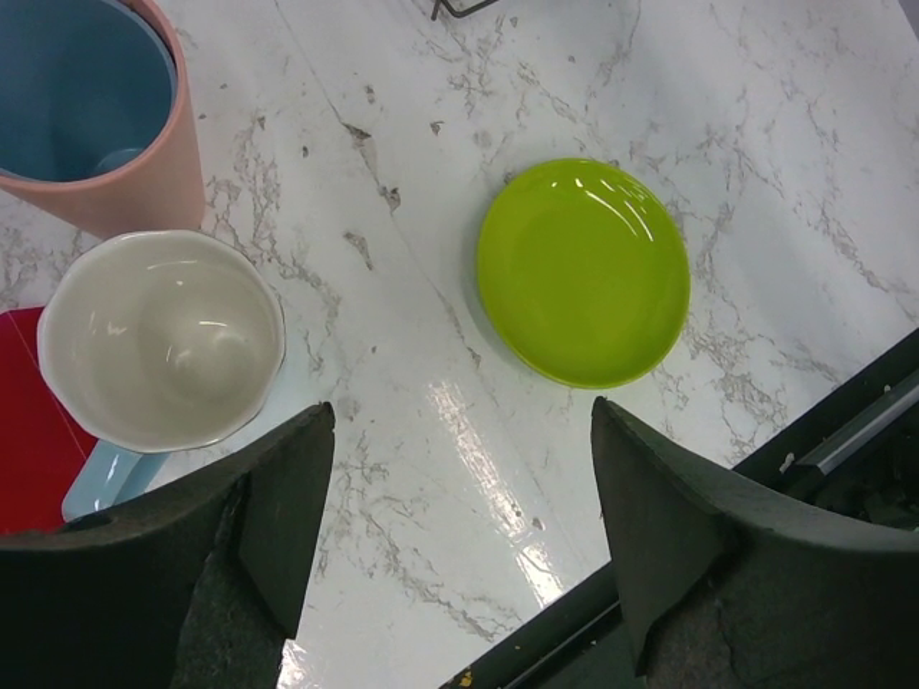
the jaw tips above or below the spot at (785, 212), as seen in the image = Below.
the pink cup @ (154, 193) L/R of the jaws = Left.
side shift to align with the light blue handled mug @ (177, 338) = 15.5 centimeters left.
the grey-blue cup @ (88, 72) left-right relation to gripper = Left.
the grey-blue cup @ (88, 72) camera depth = 23.7 centimeters.
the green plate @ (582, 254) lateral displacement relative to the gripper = 7.8 centimeters right.
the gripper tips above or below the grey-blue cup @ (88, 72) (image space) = Below.
